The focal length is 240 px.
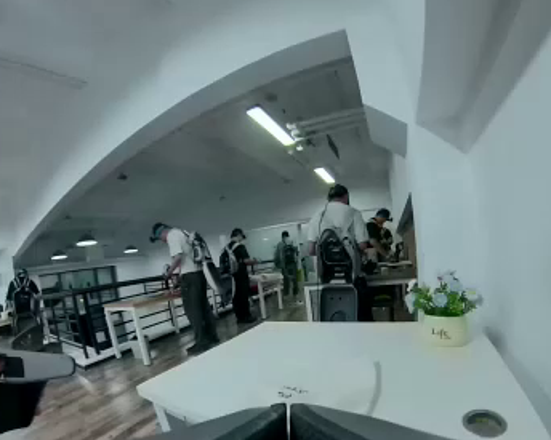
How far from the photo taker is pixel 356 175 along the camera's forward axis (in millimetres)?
5673

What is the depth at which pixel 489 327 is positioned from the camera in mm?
556

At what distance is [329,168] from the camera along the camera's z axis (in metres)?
5.568

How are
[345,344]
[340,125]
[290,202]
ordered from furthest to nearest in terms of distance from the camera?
1. [290,202]
2. [340,125]
3. [345,344]

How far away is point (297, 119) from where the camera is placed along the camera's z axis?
13.914 feet

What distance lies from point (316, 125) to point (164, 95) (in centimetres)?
232.4

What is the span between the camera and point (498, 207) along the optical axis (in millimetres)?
550

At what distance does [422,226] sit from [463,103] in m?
0.472

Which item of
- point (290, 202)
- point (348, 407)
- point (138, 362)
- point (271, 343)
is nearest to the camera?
point (348, 407)

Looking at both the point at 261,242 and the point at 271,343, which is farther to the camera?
the point at 261,242

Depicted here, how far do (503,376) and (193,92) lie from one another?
80.17 inches

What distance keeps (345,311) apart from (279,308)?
3400mm

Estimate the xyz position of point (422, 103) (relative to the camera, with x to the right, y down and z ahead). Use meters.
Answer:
(0.475, -0.415, 0.737)

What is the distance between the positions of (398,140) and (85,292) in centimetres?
410.3

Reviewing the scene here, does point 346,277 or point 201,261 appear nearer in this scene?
point 346,277

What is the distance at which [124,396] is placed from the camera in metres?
1.717

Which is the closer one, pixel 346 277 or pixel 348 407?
pixel 348 407

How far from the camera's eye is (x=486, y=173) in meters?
0.624

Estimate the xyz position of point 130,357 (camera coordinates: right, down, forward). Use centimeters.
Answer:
(-210.7, 182.7, 277.7)

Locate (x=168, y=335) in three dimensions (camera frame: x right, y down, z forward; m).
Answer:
(-1.932, 1.954, 3.772)

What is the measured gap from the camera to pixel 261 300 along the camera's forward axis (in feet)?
14.192

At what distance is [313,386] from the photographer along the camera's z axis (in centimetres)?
40.2

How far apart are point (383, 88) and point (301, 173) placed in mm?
4783
